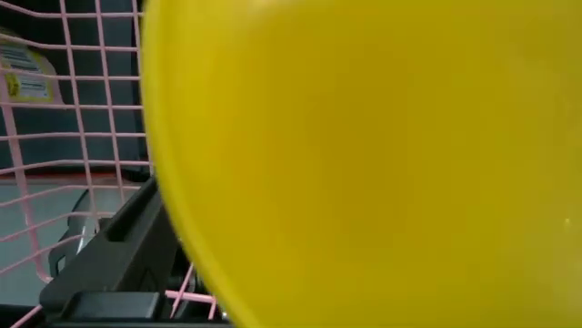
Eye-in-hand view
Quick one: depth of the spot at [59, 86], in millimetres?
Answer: 328 mm
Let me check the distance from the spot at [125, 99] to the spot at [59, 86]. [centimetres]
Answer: 6.5 cm
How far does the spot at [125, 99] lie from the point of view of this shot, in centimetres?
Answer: 35.7 cm
